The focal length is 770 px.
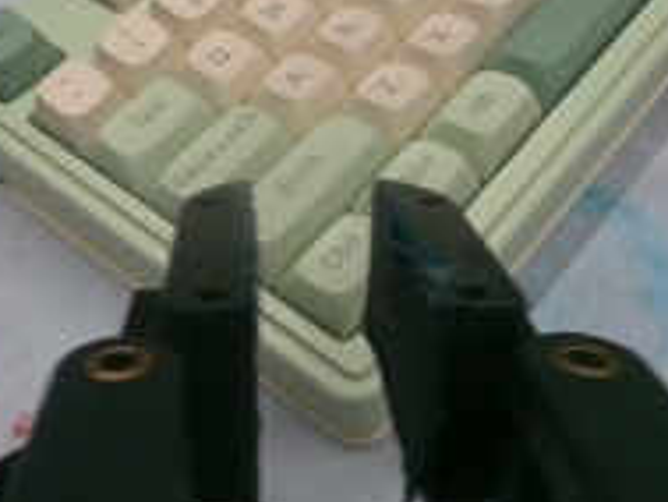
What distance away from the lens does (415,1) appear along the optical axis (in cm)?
18.5

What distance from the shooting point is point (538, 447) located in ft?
0.246

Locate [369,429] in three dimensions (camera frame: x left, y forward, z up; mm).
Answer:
(-7, 149, -35)

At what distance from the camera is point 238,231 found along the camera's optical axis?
0.099m

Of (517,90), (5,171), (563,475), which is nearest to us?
(563,475)

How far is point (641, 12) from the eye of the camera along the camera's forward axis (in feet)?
0.613

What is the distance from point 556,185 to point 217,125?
0.241 feet

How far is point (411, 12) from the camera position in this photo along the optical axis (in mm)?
185

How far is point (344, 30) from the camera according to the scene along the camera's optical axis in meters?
0.183

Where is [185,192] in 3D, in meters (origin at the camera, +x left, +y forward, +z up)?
(0.031, 0.157, 0.012)

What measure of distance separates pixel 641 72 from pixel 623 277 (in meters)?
0.047

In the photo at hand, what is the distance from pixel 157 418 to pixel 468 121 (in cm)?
11.2

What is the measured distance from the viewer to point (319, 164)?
0.159 metres

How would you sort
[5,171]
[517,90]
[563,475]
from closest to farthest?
[563,475] < [517,90] < [5,171]

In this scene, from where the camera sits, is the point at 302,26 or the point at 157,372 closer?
the point at 157,372

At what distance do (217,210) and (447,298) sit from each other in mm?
38

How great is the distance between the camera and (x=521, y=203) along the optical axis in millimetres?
162

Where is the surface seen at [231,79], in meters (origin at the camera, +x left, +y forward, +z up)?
(0.024, 0.175, 0.039)

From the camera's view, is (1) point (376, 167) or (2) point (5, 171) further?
(2) point (5, 171)

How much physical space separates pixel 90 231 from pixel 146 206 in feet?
0.066

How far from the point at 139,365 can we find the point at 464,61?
4.82 inches

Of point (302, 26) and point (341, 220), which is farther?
point (302, 26)

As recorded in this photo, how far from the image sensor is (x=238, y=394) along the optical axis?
0.271ft
